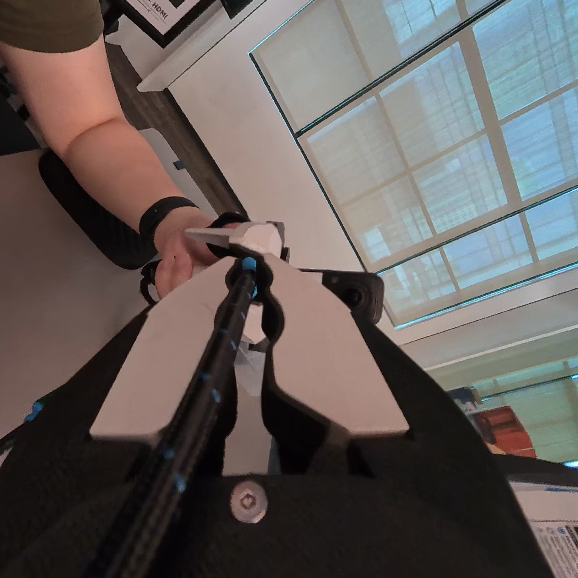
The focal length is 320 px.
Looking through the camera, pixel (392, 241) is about 10.5 ft away.
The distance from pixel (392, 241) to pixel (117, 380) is 10.9 ft.
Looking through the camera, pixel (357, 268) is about 10.8 ft away.
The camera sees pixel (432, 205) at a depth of 9.9 ft.
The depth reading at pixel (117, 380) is 0.2 ft.
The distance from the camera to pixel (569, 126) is 8.7 ft.
